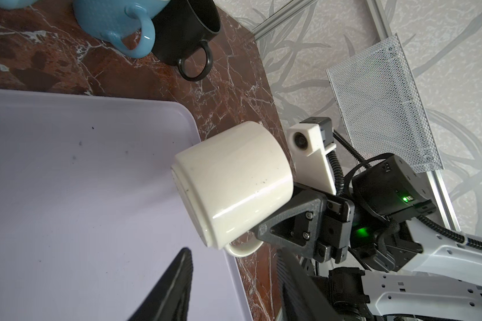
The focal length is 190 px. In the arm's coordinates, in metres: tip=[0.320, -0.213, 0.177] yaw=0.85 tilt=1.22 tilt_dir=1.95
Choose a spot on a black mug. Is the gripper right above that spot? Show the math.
Black mug: pixel (187, 24)
Spot straight below the gripper: (96, 265)
Gap right in the picture ≈ -0.006 m, ignoring height (the point only appears right of the landing spot because of the viewpoint)
Gap up in the picture ≈ 0.269 m
Picture right, in the arm's axes = (cos(yaw), sin(yaw)) = (cos(0.85), sin(0.85)) = (0.660, 0.751)
Picture up, in the arm's axes = (-sin(yaw), cos(yaw)) = (-0.751, 0.660)
Move = gap right × picture right + gap up × picture up = -0.006 × (0.660, 0.751) + 0.269 × (-0.751, 0.660) = (-0.206, 0.173) m
New position = tip + move = (0.320, -0.213) + (-0.206, 0.173) = (0.114, -0.040) m
Distance to move = √((-0.206)² + 0.173²) = 0.269 m
Lined up (within 0.02 m)? 0.269 ≥ 0.02, so no
